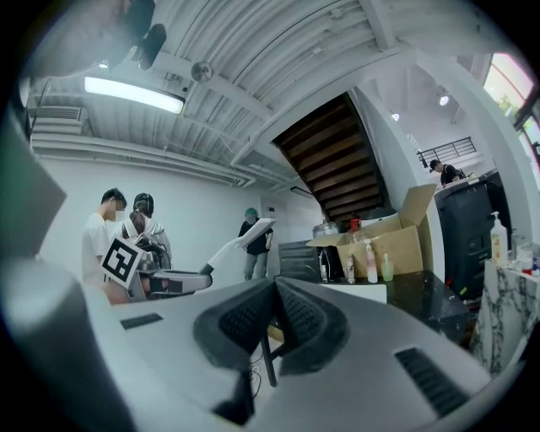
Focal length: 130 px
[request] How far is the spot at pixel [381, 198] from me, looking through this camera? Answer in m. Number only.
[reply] 2.02
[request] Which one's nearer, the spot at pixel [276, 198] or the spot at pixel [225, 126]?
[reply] spot at pixel [225, 126]
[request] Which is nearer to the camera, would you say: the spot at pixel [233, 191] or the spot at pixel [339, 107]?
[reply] spot at pixel [339, 107]
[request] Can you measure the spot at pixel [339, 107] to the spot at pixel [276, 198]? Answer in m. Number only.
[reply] 2.69
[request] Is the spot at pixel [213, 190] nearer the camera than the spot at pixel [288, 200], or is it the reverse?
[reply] spot at pixel [213, 190]
